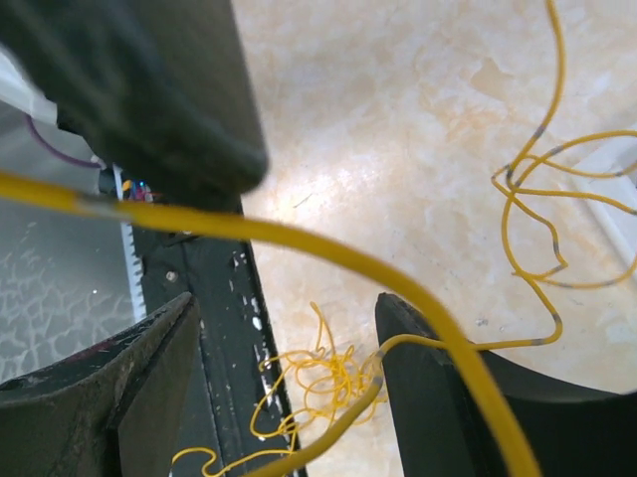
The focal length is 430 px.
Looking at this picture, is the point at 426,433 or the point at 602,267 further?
the point at 602,267

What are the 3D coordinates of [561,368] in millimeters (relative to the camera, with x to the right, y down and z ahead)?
(169, 91, 304)

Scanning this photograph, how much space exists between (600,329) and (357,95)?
0.269 metres

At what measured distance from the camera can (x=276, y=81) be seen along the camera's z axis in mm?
430

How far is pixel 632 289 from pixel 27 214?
0.592m

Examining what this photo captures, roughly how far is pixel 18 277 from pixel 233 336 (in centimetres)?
28.3

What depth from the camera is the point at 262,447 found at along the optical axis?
352 mm

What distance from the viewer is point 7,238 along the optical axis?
490 millimetres

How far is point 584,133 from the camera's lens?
0.333 m

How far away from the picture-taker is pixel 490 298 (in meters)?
0.328

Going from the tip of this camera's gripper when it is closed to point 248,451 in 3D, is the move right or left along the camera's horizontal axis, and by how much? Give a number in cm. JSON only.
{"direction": "left", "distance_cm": 4.9}

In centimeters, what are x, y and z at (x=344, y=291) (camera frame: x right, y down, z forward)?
(2.2, 4.5, 36.3)

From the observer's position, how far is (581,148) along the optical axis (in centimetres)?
33.2

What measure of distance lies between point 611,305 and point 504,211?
0.317 feet

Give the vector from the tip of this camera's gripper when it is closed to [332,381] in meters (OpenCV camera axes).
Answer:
(0.022, 0.094, 0.201)

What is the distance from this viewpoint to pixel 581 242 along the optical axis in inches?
12.51

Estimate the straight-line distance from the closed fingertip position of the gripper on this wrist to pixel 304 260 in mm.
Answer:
231

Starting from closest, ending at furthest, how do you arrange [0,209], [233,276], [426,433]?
1. [426,433]
2. [233,276]
3. [0,209]

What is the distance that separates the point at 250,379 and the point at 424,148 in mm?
248

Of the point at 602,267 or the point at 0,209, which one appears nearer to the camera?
the point at 602,267

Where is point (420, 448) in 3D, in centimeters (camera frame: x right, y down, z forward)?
(2.4, 4.9, 10.0)

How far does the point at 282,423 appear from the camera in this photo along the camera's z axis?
35.2cm

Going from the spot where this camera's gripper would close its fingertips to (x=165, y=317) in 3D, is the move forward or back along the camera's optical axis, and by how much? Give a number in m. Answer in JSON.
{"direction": "back", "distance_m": 0.034}

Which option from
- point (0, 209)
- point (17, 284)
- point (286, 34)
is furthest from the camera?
point (0, 209)

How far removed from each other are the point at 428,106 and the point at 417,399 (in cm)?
32.1

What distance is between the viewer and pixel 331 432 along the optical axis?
334 mm

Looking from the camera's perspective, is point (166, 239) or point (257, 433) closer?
point (257, 433)
